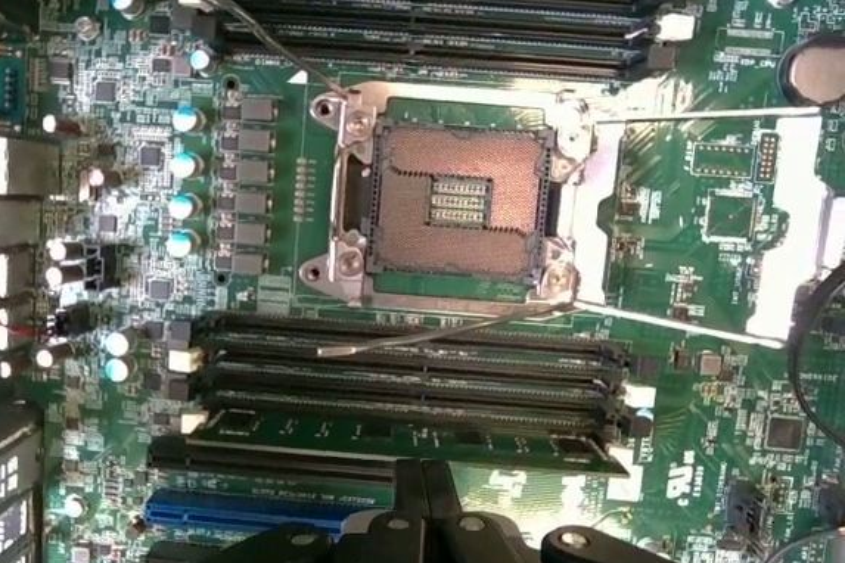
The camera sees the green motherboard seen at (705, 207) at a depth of 19.6 centimetres.
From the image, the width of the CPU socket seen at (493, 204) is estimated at 8.6 centimetres.
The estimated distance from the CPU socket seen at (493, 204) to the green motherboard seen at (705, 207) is 7.3 centimetres.
